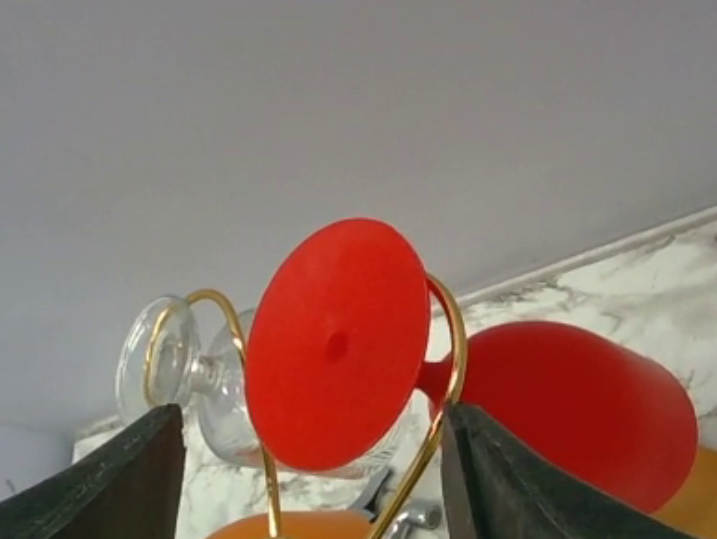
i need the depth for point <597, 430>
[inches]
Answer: Roughly 10.2 in.
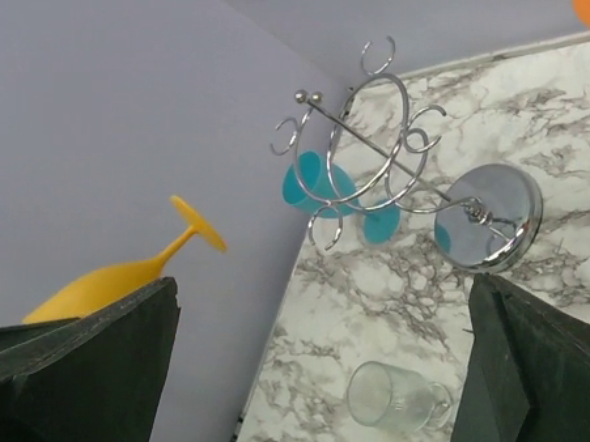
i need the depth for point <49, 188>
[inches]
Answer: Roughly 29.9 in.
